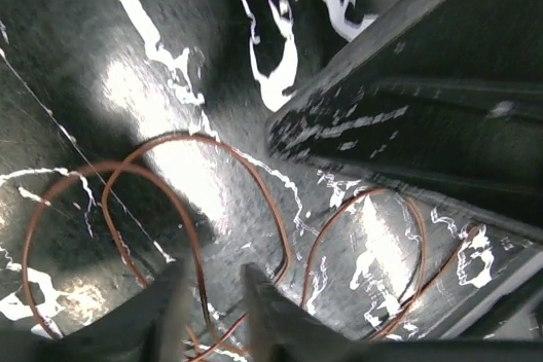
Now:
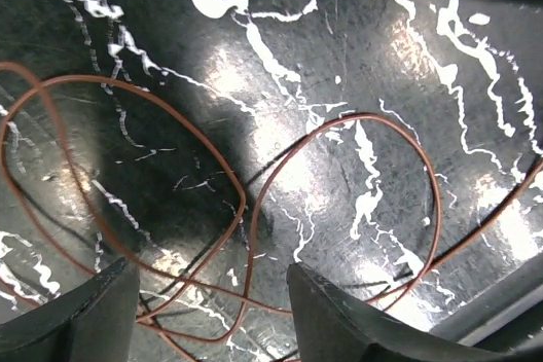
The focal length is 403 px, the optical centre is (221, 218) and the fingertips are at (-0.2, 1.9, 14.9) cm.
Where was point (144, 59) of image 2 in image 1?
[216, 140]
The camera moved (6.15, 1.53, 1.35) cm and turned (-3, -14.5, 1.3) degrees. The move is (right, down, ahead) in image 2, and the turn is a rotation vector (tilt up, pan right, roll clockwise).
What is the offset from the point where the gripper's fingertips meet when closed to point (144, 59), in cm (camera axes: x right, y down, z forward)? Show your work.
Same point in image 1: (216, 140)
Lens distortion: small
With the camera's turn undone = (216, 140) rotated by (3, 14.5, -1.3) degrees = (318, 114)
Shift in x = 318 − 144 = 174 px
Pixels from centre = 318 − 221 = 97 px
Depth = (focal length × move right − pixels from centre × move ahead) ÷ shift = (403 × 6.15 − 97 × 1.35) ÷ 174 = (2478.45 − 130.95) ÷ 174 = 2347.5 ÷ 174 = 13.5 cm
Right of the camera = (x − centre x) × depth ÷ focal length = (144 − 221) × 13.5 ÷ 403 = -2.6 cm
Down from the camera = (y − centre y) × depth ÷ focal length = (59 − 218) × 13.5 ÷ 403 = -5.3 cm
From the fingertips = (right, down, depth) − fingertips = (-2.6, -5.3, 13.5) − (-0.2, 1.9, 14.9) = (-2.4, -7.2, -1.4) cm
If I closed now, would that point be between the fingertips? no
